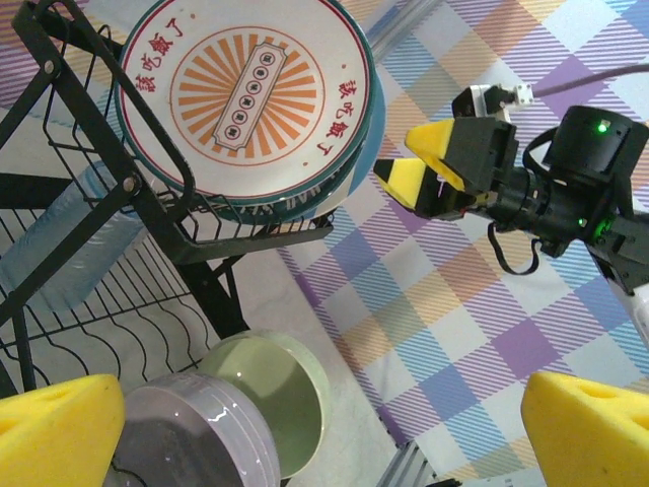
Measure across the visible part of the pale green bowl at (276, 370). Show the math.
Real span ≈ 13.7 cm
Edges: (236, 336), (319, 444)
Span in pixels = √((319 − 236)² + (444 − 336)²) = 136 px
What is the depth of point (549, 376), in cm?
8.5
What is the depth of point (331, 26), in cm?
31.9
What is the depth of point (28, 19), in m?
0.251
